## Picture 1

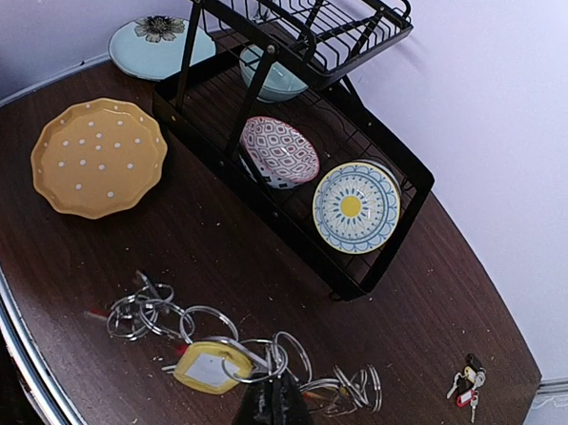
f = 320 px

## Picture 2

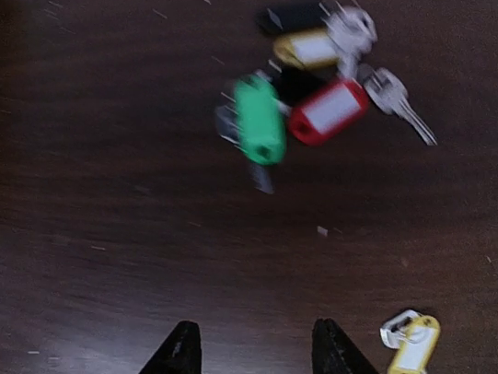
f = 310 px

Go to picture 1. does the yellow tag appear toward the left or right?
Left
